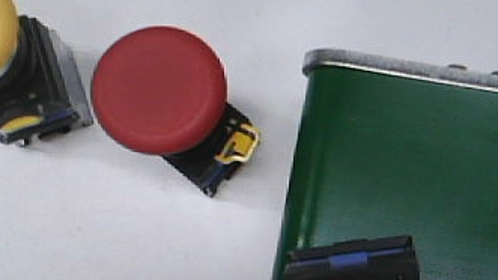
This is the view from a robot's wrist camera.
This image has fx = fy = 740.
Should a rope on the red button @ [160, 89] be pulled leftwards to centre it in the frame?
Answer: no
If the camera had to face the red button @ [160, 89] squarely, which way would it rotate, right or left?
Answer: left
